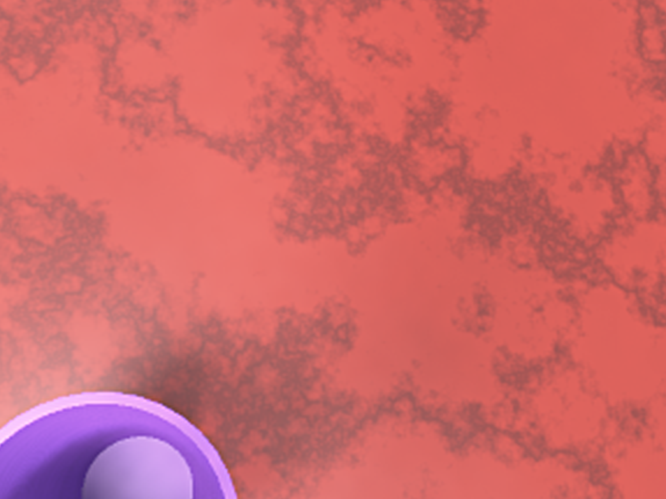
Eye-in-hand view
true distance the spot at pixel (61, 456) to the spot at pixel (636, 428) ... 11.2 inches
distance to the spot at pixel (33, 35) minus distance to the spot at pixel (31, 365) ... 1.8 inches
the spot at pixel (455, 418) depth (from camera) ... 11.6 inches
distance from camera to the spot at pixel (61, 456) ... 7.9 inches
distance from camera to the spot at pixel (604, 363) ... 12.6 inches
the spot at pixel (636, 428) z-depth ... 12.4 inches
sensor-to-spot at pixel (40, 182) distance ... 11.1 inches
